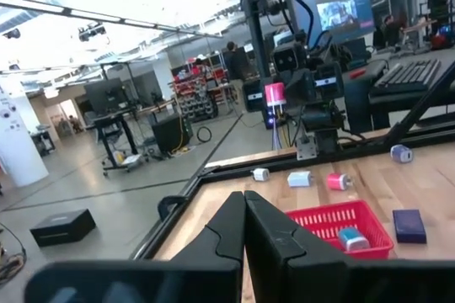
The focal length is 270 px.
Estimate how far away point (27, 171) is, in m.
4.778
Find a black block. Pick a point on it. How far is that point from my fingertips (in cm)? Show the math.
Where the fingertips would meet: at (244, 201), depth: about 11.0 cm
Black block: at (63, 228), depth: about 260.1 cm
Forward = object depth - fingertip depth = 260.1 - 11.0 = 249.1 cm
Right of the fingertips: about -150.3 cm
Down from the fingertips: about 69.7 cm
Straight-line distance = sqrt(forward^2 + right^2 + down^2) = sqrt(249.1^2 + (-150.3)^2 + 69.7^2) = 299.2 cm
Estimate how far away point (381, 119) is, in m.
0.923
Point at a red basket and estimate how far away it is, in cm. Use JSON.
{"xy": [323, 219], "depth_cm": 42.6}
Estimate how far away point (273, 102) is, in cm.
44.1
